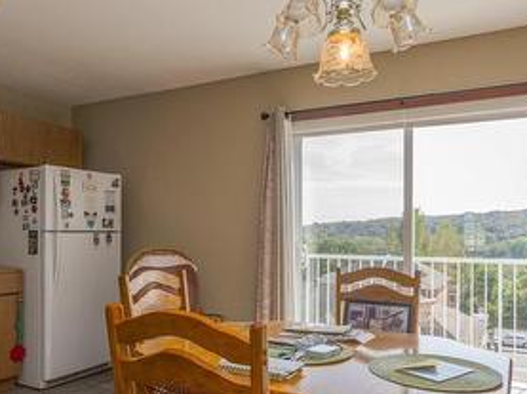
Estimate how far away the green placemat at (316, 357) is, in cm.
179.8
